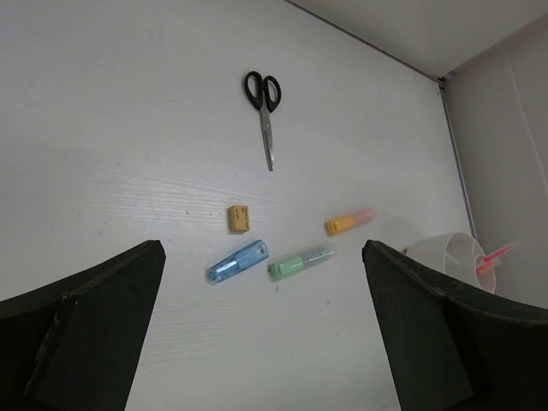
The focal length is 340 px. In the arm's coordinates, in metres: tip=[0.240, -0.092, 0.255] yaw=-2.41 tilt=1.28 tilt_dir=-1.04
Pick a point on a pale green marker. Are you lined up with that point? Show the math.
Pale green marker: pixel (294, 265)
Going straight down, the gripper lands at: (141, 291)
Offset right in the image ≈ 0.189 m
Offset up in the image ≈ 0.043 m
Image right, in the arm's axes = (cos(yaw), sin(yaw)) = (cos(-2.41), sin(-2.41)) = (-0.744, -0.668)
Image up, in the arm's axes = (-sin(yaw), cos(yaw)) = (0.668, -0.744)
Move = offset right × image right + offset up × image up = 0.189 × (-0.744, -0.668) + 0.043 × (0.668, -0.744) = (-0.112, -0.158) m
Target = tip + move = (0.240, -0.092) + (-0.112, -0.158) = (0.128, -0.250) m
Distance to move = √((-0.112)² + (-0.158)²) = 0.194 m
Lined up (within 0.02 m)? 0.194 ≥ 0.02, so no
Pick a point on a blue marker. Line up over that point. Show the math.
Blue marker: pixel (253, 253)
Going straight down, the gripper lands at: (141, 291)
Offset right in the image ≈ 0.127 m
Offset up in the image ≈ 0.052 m
Image right, in the arm's axes = (cos(yaw), sin(yaw)) = (cos(-2.41), sin(-2.41)) = (-0.744, -0.668)
Image up, in the arm's axes = (-sin(yaw), cos(yaw)) = (0.668, -0.744)
Move = offset right × image right + offset up × image up = 0.127 × (-0.744, -0.668) + 0.052 × (0.668, -0.744) = (-0.060, -0.124) m
Target = tip + move = (0.240, -0.092) + (-0.060, -0.124) = (0.180, -0.216) m
Distance to move = √((-0.060)² + (-0.124)²) = 0.138 m
Lined up already (within 0.02 m)? 0.138 ≥ 0.02, so no
